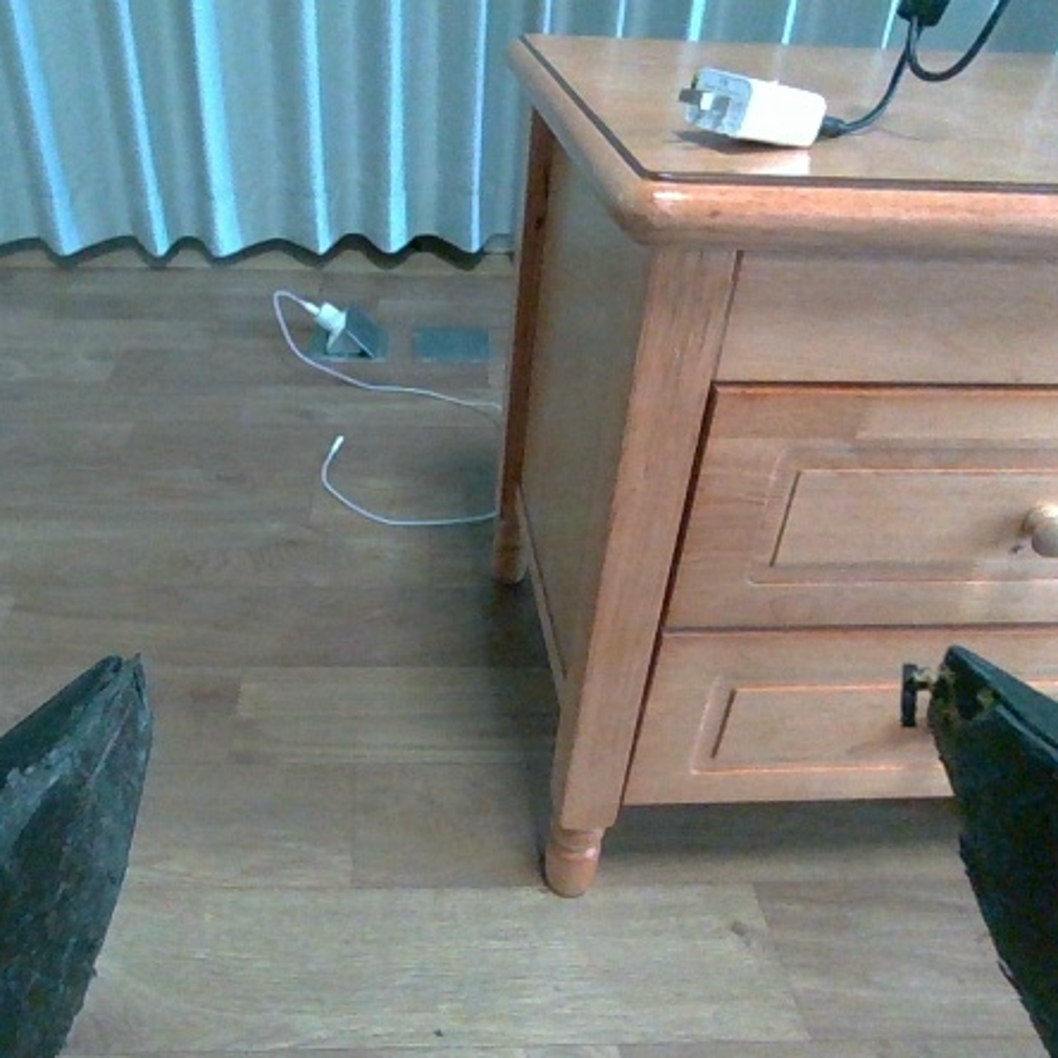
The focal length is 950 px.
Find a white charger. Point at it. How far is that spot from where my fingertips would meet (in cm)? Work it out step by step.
Where the fingertips would meet: at (516, 705), depth ≈ 10.2 cm
White charger: at (727, 103), depth ≈ 39.7 cm
Forward = object depth - fingertip depth = 39.7 - 10.2 = 29.5 cm
Right of the fingertips ≈ 11.5 cm
Down from the fingertips ≈ -19.0 cm
Total distance = sqrt(forward^2 + right^2 + down^2) = sqrt(29.5^2 + 11.5^2 + (-19.0)^2) = 36.9 cm
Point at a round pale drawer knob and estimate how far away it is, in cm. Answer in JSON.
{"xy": [1056, 532], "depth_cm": 47.5}
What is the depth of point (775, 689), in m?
0.545
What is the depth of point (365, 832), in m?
0.716
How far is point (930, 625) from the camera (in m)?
0.524
